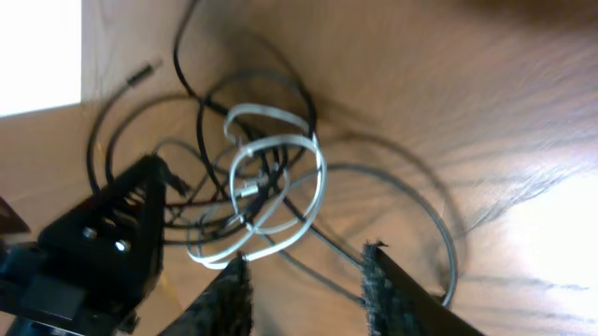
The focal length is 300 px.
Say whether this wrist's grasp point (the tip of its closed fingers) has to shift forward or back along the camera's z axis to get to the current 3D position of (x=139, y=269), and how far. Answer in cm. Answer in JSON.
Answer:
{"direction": "forward", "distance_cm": 8.7}

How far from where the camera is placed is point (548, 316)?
0.170 metres

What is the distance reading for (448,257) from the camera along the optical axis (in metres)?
0.202

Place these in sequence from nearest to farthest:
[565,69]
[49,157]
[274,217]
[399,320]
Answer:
[399,320] < [565,69] < [274,217] < [49,157]

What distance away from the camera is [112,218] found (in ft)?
0.631

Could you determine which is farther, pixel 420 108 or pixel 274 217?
pixel 274 217

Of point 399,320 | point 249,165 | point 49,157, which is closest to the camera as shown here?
point 399,320

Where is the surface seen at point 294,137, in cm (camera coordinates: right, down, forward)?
(-0.1, -2.5, 26.4)

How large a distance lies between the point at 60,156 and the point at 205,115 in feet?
2.390

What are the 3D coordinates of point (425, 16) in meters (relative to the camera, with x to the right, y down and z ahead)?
(0.069, -0.081, 0.161)

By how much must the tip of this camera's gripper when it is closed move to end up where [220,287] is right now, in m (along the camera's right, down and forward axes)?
(-0.018, -0.005, -0.022)

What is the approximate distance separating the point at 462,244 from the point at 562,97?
100mm

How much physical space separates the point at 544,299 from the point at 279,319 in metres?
0.337

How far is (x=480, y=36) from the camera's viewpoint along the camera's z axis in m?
0.147

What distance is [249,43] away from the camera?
269mm

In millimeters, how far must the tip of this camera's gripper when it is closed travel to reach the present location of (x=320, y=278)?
240

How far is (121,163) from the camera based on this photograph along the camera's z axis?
786 mm

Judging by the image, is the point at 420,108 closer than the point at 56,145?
Yes

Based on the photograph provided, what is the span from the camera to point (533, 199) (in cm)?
15.5

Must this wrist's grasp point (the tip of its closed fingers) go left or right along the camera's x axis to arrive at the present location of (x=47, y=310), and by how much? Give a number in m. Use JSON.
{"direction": "left", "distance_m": 0.124}

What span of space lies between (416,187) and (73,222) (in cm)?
21.4

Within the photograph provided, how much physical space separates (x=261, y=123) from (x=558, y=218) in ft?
0.760

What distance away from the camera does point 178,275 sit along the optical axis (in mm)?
765

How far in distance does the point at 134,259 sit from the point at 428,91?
201 mm

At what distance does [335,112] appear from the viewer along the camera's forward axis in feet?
0.745

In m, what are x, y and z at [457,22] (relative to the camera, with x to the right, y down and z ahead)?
(0.081, -0.073, 0.152)

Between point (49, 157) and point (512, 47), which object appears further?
point (49, 157)
